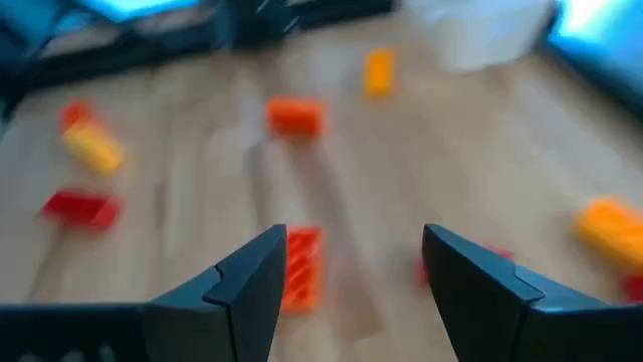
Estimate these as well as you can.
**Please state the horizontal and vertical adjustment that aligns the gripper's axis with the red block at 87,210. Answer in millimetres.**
In the tool frame, pointing the fingers straight at the red block at 87,210 calls for a shift of 245 mm to the left and 81 mm down.

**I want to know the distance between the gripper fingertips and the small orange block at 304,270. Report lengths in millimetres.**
164 mm from the fingertips.

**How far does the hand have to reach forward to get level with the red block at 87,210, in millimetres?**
189 mm in the pointing direction.

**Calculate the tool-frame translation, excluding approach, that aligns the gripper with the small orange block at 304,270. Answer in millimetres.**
You'd move 29 mm to the left and 103 mm down.

